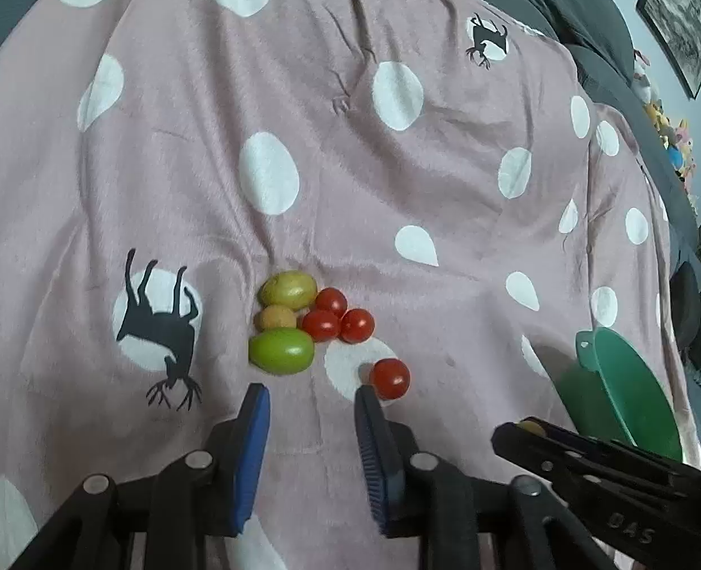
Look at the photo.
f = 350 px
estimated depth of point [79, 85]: 7 in
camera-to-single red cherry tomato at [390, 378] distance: 10 in
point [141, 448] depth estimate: 6 in
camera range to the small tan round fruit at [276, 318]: 10 in
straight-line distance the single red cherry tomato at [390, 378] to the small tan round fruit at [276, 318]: 4 in
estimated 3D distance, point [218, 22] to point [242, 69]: 2 in
